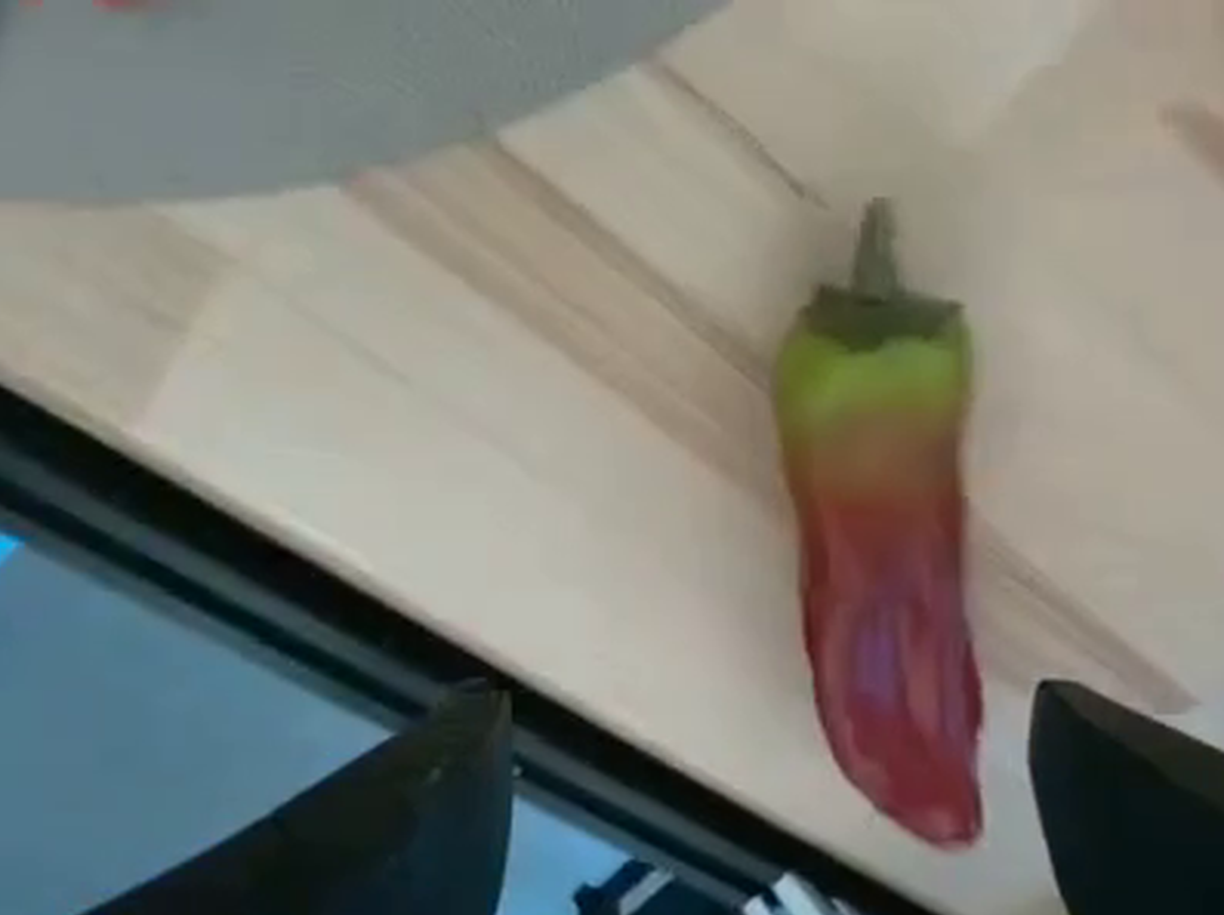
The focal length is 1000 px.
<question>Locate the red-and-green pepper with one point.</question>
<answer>(x=886, y=540)</answer>
